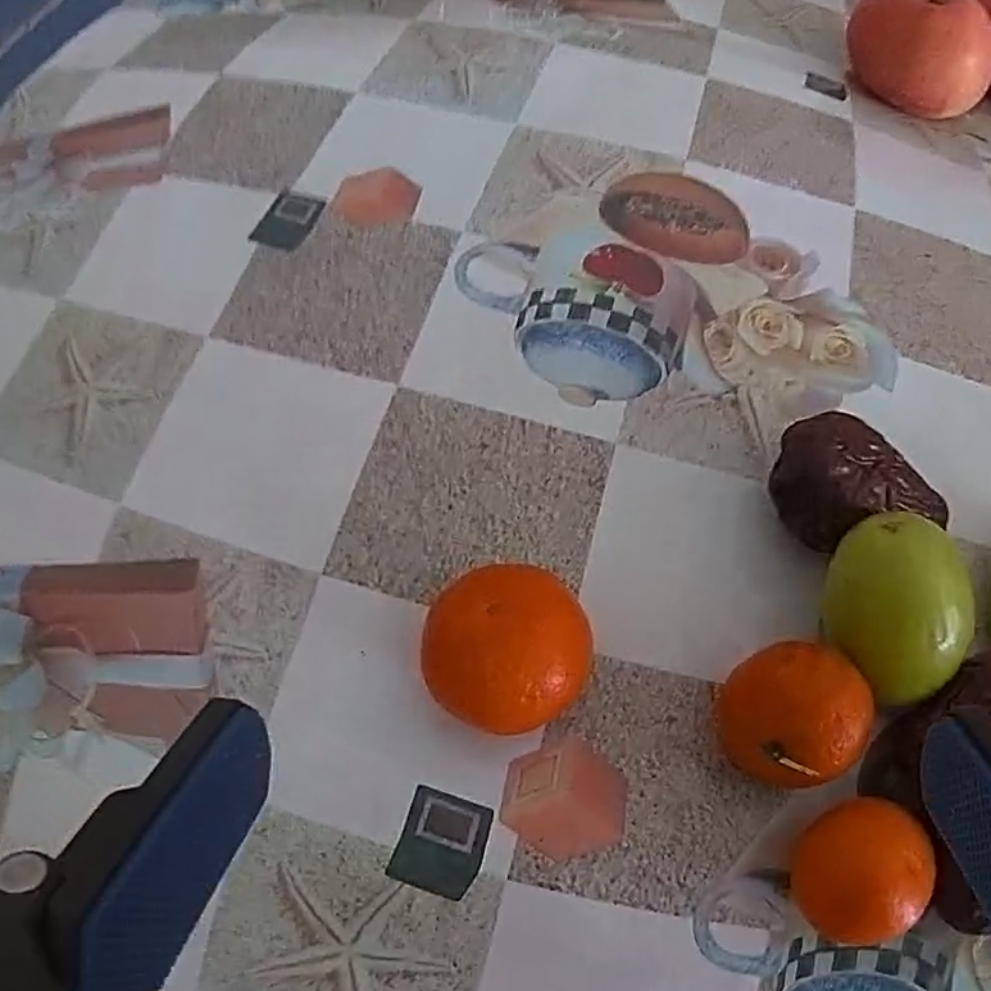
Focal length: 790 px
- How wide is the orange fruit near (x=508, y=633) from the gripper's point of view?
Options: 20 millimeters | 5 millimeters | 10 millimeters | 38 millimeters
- 38 millimeters
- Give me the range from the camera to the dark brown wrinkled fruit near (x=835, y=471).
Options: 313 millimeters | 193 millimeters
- 193 millimeters
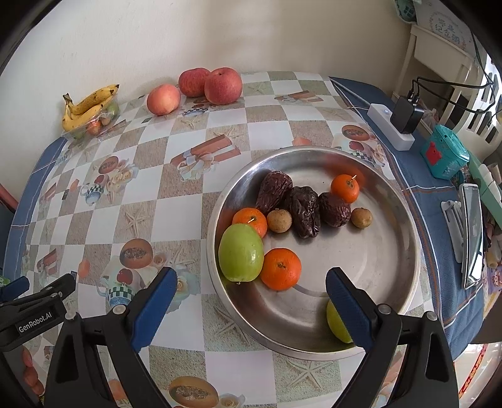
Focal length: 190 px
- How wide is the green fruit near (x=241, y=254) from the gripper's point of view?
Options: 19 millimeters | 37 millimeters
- 37 millimeters
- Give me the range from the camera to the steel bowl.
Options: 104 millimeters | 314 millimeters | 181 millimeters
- 181 millimeters
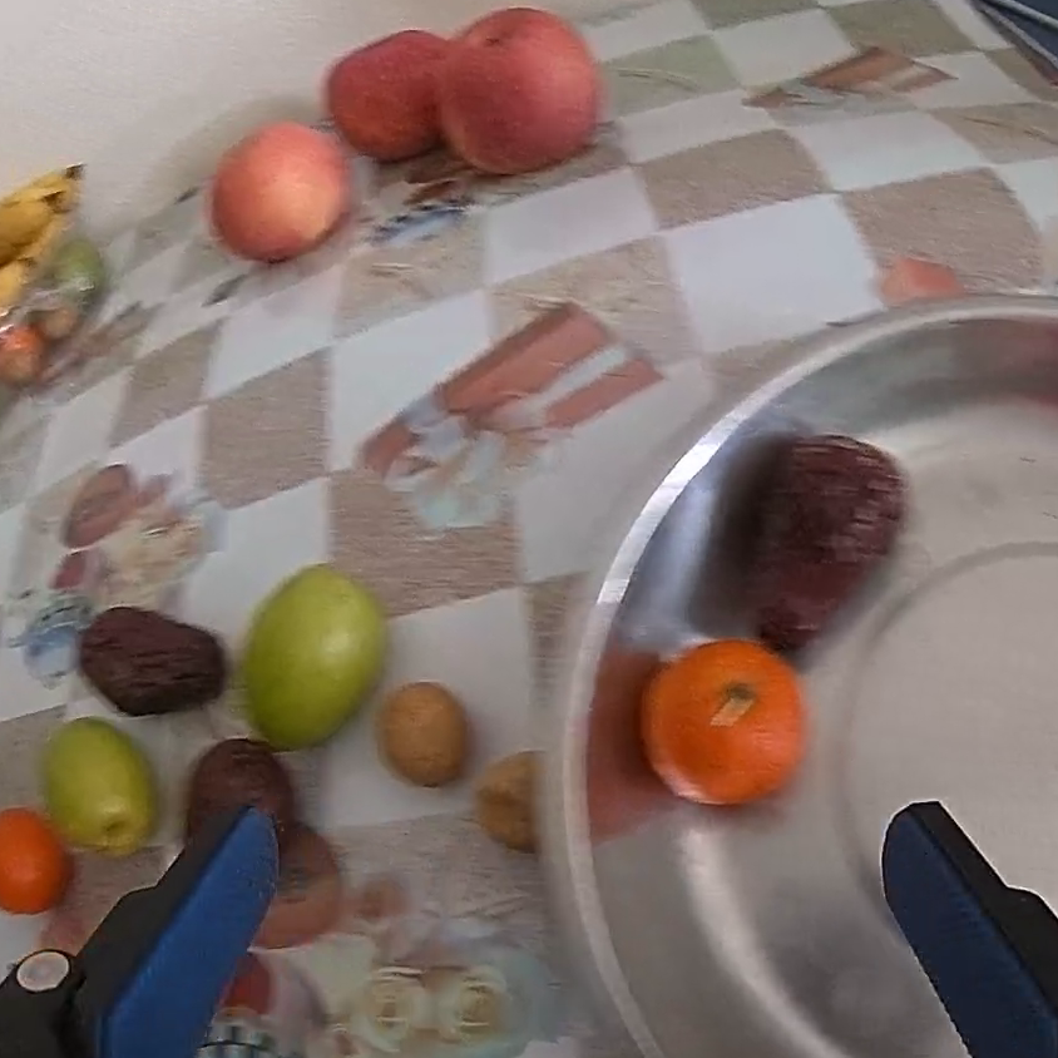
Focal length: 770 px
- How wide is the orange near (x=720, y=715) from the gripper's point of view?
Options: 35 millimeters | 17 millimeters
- 35 millimeters
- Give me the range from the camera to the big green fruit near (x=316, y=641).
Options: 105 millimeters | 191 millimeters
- 191 millimeters
